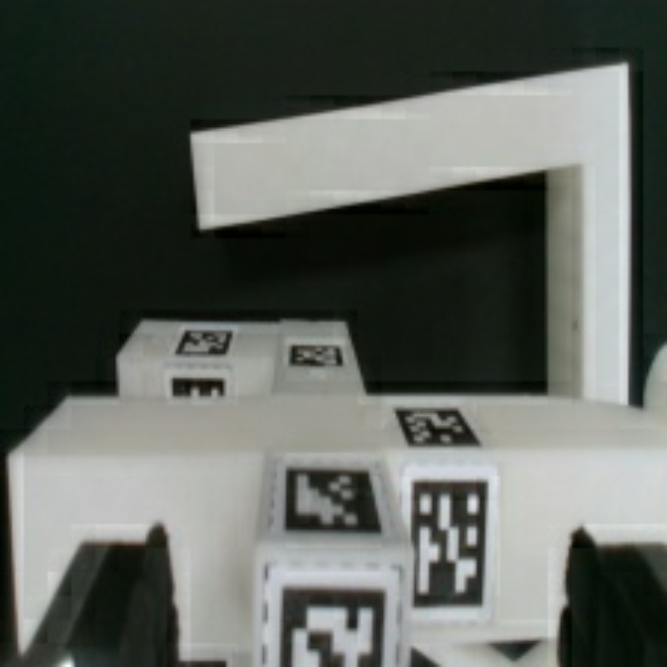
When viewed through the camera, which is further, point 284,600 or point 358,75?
point 358,75

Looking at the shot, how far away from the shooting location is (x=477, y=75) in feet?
0.696

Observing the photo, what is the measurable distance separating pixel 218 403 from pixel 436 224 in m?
0.118

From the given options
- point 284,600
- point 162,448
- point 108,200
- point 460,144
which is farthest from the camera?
point 108,200

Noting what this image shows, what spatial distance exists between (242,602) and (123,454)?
0.039m

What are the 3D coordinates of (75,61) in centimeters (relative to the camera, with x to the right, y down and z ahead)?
(-11.1, -6.3, 19.9)

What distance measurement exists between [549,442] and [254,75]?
0.472 ft

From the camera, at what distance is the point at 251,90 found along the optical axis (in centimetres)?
20.5

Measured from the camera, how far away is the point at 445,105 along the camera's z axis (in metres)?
0.182

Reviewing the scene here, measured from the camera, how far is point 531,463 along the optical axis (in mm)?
130

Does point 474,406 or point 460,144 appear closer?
point 474,406

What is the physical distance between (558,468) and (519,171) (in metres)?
0.082

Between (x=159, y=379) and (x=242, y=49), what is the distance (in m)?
0.086

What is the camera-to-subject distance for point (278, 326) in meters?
0.214

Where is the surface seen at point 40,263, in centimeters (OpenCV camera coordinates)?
(-13.0, -1.6, 20.6)

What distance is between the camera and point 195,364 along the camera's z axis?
0.188 meters

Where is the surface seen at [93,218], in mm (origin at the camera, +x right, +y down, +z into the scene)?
(-107, -27, 206)

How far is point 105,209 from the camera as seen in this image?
206 mm

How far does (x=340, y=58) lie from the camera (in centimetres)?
20.7

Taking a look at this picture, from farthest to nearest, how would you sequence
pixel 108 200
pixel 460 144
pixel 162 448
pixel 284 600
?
pixel 108 200 → pixel 460 144 → pixel 162 448 → pixel 284 600

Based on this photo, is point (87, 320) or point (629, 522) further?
point (87, 320)

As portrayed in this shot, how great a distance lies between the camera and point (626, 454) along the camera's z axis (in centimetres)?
13.3

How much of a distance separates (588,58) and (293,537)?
0.195 meters
